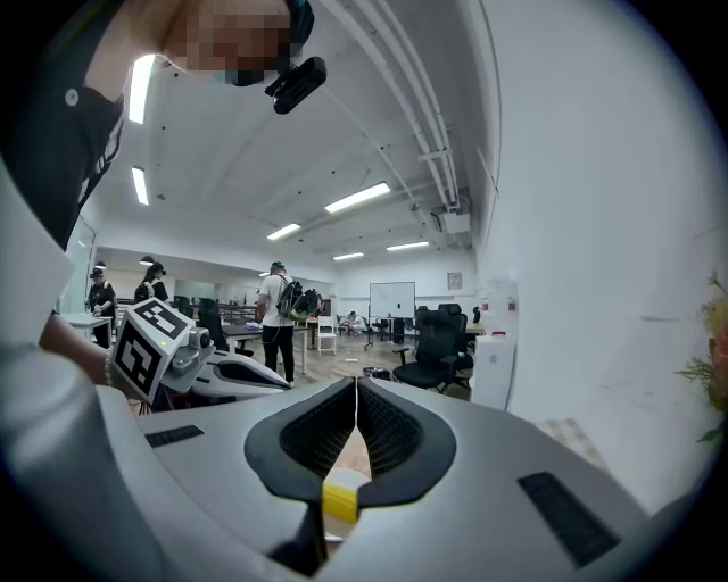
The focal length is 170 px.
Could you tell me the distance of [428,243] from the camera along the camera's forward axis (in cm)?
351.0

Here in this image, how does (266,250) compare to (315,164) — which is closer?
(315,164)

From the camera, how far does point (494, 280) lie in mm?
994

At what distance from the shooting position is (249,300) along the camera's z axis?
12.946 feet

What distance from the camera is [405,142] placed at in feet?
5.288

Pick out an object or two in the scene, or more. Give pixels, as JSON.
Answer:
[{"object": "cob", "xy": [338, 500]}]

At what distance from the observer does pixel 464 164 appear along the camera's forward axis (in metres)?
1.753

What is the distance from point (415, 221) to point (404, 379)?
9.394 ft

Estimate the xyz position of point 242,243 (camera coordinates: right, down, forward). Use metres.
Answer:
(-2.680, -1.126, 3.271)

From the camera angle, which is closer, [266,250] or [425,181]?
[425,181]

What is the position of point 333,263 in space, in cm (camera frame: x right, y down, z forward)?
(-81.4, -84.3, 451.3)

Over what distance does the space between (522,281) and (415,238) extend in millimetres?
3133

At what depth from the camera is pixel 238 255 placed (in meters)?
3.215

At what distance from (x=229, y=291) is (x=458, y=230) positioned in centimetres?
500.0

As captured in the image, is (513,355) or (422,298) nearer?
(513,355)

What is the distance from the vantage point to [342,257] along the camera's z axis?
4.280 meters

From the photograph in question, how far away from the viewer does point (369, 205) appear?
2744mm

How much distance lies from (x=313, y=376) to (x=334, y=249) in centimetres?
326.0
